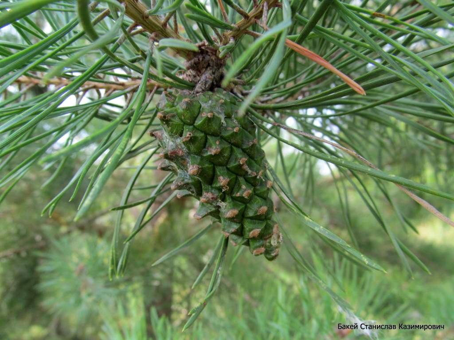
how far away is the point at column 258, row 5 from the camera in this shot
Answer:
About 85 millimetres from the camera.
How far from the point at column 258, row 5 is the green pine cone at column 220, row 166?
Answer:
approx 37 millimetres
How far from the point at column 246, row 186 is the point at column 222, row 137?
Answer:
approx 13 millimetres
